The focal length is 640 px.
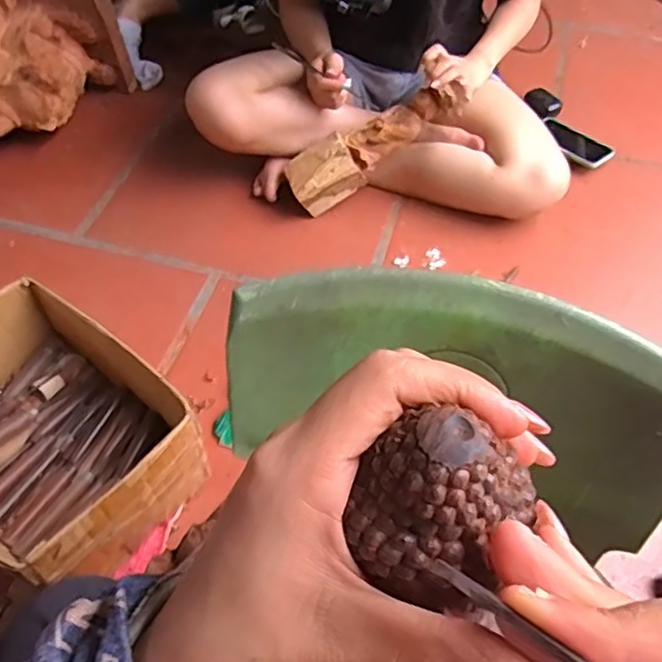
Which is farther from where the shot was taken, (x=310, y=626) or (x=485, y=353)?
(x=485, y=353)

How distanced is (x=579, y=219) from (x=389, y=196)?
12.97 inches

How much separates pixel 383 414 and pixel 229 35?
1463mm

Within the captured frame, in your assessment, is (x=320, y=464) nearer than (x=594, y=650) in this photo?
No

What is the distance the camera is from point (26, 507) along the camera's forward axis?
76.1 cm

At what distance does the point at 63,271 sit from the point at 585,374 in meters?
0.892

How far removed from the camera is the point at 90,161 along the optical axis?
3.845 ft

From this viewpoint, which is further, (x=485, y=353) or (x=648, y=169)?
(x=648, y=169)

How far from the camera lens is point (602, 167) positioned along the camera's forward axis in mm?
1158

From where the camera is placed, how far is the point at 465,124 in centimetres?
106.9

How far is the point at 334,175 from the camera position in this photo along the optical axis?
103.4 cm

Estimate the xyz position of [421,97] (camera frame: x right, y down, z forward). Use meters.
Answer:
(0.142, -0.366, 1.000)

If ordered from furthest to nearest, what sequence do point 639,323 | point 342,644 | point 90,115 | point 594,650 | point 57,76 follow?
point 90,115, point 57,76, point 639,323, point 342,644, point 594,650

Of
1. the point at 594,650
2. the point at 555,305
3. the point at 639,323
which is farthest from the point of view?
the point at 639,323

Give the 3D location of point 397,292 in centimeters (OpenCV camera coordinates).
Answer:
(3.9, -2.3, 37.6)

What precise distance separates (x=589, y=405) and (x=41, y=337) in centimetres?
73.3

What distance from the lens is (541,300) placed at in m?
0.362

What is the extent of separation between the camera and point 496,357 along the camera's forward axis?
0.384 metres

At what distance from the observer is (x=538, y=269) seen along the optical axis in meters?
1.035

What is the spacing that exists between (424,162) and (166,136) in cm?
51.1

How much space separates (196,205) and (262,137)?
7.38 inches

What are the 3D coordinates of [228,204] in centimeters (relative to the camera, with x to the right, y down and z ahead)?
(-18.3, -22.5, 113.9)

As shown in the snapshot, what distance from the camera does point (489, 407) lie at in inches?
6.56
